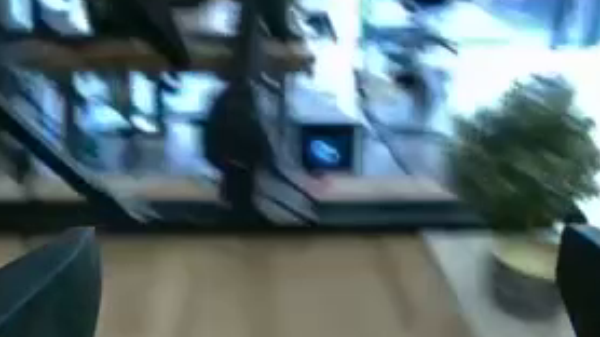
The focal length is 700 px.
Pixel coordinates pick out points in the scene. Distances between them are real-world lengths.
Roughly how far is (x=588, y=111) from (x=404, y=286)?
0.838 ft

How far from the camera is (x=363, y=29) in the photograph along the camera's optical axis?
379.4cm

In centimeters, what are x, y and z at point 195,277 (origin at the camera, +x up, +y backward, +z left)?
(-11.5, -74.6, 11.1)

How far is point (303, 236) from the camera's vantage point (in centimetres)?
84.5

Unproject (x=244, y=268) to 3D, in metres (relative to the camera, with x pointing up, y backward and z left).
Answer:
(-0.109, -0.769, 0.060)

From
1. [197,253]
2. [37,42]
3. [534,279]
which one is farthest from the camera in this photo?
[37,42]

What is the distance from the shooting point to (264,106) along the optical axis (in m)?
0.786

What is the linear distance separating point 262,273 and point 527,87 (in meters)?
0.334

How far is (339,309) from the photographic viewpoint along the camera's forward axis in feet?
2.299

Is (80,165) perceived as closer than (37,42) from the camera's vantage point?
Yes

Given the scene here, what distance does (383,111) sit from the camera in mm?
3633

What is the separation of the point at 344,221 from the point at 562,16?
146.76 inches

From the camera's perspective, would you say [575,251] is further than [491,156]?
No

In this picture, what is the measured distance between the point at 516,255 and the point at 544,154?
0.777ft

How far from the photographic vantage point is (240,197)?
0.857m

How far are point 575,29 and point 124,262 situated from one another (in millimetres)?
3959

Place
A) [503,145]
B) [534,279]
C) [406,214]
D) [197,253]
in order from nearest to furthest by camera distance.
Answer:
[534,279], [503,145], [197,253], [406,214]

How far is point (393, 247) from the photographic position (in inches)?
32.50

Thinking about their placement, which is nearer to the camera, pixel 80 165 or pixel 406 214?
pixel 80 165

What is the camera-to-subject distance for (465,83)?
3.937 meters

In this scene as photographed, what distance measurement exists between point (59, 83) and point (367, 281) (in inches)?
52.83

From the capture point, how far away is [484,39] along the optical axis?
159.82 inches

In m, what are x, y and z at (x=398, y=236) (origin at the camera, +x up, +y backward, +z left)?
(-0.081, -0.855, -0.118)
